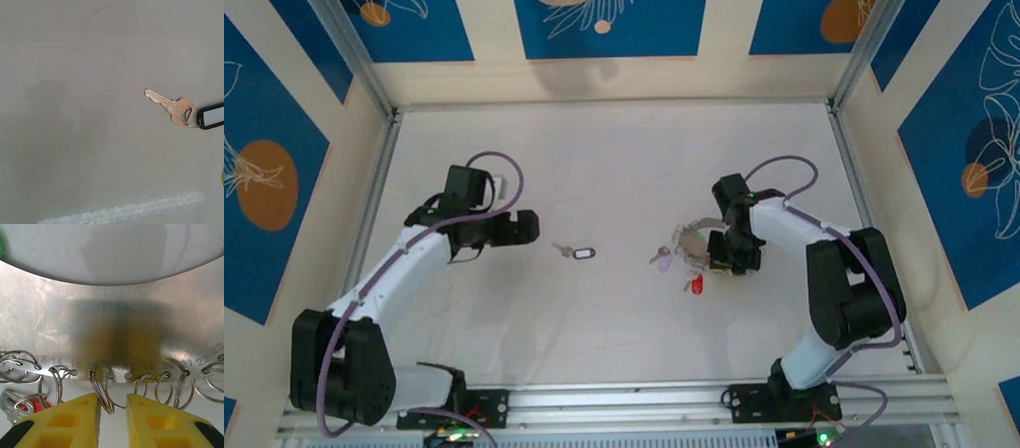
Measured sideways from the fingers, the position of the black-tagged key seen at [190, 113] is 8 cm to the right.
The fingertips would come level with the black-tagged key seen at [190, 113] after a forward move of 11 cm.
